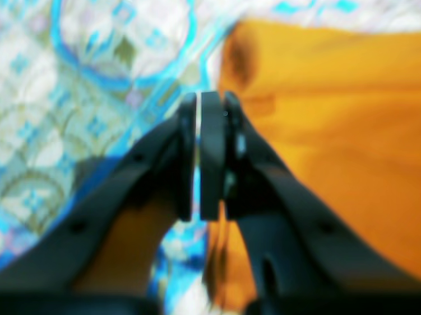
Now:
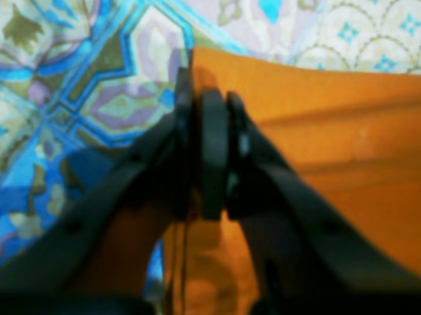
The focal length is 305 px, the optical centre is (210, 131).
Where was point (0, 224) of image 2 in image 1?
hidden
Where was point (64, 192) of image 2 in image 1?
hidden
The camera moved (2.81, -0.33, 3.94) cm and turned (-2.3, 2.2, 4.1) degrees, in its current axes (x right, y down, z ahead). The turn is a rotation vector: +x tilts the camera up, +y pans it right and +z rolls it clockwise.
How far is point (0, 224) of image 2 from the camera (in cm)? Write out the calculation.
Same point in image 1: hidden, so can't triangulate
Estimated depth ≈ 15.0 cm
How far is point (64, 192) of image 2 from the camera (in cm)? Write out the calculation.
Same point in image 1: hidden, so can't triangulate
Estimated depth ≈ 15.4 cm
